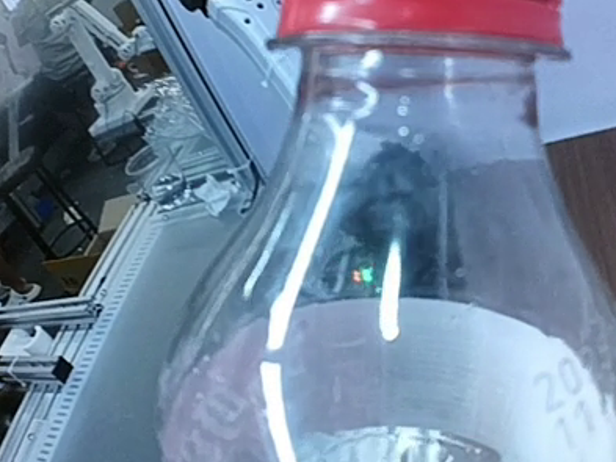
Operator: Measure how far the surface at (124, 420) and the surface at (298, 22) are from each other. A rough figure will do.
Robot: Approximately 58 centimetres
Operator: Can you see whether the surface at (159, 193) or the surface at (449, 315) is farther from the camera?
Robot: The surface at (159, 193)
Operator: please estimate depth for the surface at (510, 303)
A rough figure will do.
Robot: Approximately 6 centimetres
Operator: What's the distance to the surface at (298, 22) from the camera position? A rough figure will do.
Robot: Approximately 6 centimetres
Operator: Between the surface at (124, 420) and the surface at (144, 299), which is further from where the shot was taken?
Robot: The surface at (144, 299)
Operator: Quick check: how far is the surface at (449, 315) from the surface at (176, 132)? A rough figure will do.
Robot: Approximately 96 centimetres
